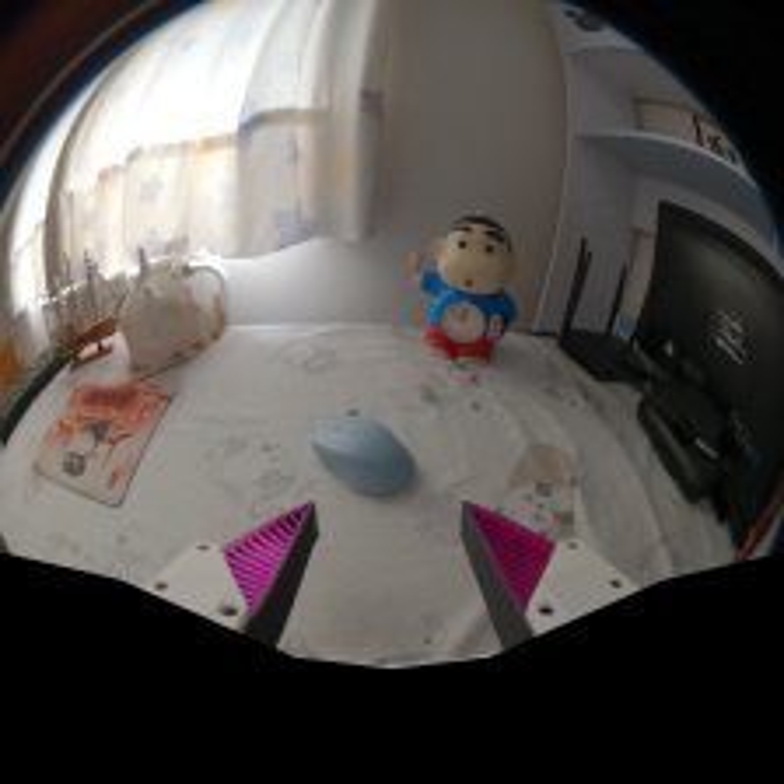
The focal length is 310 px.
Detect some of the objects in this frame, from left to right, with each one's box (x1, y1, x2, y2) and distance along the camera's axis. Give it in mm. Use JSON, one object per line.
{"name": "light blue computer mouse", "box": [312, 416, 416, 497], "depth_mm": 255}
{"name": "cartoon boy figurine clock", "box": [413, 214, 518, 360], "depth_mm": 409}

